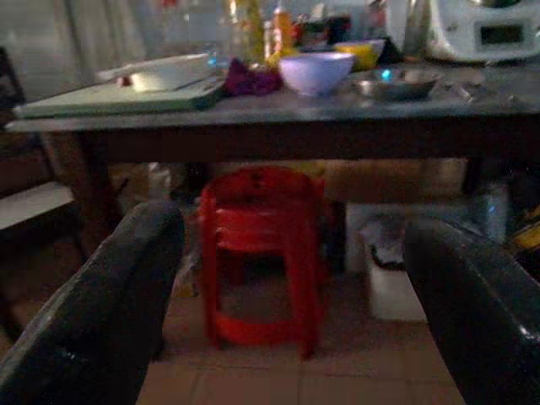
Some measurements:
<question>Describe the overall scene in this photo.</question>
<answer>This is a dim, slightly blurry indoor view of a cluttered table with bowls, bottles and other kitchen items on top. Beneath it are plastic seating, containers and other stored things on a tiled floor. Two dark gripper fingers reach in from the lower left and right.</answer>
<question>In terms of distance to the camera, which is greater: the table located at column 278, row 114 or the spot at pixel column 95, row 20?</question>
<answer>spot at pixel column 95, row 20</answer>
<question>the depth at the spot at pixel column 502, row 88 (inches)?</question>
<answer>23.3</answer>
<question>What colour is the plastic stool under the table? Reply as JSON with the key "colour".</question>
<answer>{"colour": "red"}</answer>
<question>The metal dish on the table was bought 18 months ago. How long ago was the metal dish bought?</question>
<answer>The metal dish was bought 18 months ago.</answer>
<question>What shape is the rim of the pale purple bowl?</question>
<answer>The rim of the bowl is round.</answer>
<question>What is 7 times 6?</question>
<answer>It's 42.</answer>
